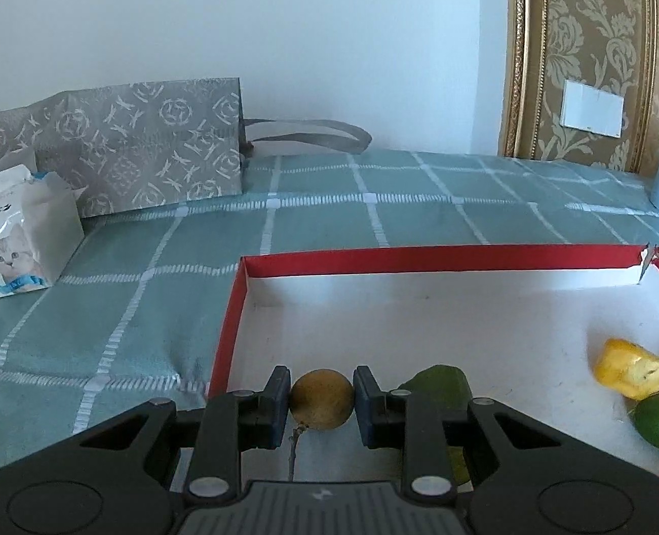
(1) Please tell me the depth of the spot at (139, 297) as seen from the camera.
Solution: The spot at (139, 297) sits about 23.3 cm away.
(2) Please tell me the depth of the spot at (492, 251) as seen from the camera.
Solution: The spot at (492, 251) sits about 22.1 cm away.
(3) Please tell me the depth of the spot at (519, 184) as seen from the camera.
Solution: The spot at (519, 184) sits about 42.2 cm away.
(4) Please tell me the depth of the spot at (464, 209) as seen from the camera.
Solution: The spot at (464, 209) sits about 34.8 cm away.
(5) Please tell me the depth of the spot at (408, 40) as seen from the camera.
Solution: The spot at (408, 40) sits about 56.7 cm away.
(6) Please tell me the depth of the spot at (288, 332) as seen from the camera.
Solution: The spot at (288, 332) sits about 20.5 cm away.
